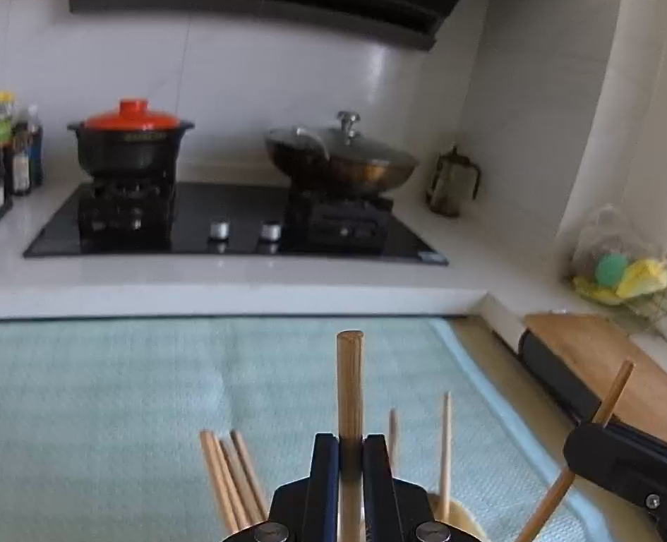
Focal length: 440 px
1. Does the red-lidded pot located at (131,138) or the light-blue mat located at (68,435) sit farther from the camera?
A. the light-blue mat
B. the red-lidded pot
B
2. As seen in the photo, which lies farther from the camera: point (581,92) or point (239,286)?
A. point (581,92)
B. point (239,286)
A
3. Does the wok located at (343,159) appear closer to the camera than point (526,14) in this picture?
A. Yes
B. No
A
4. Pick the nearer of point (317,377) and the black hob located at (237,230).
A. the black hob located at (237,230)
B. point (317,377)
B
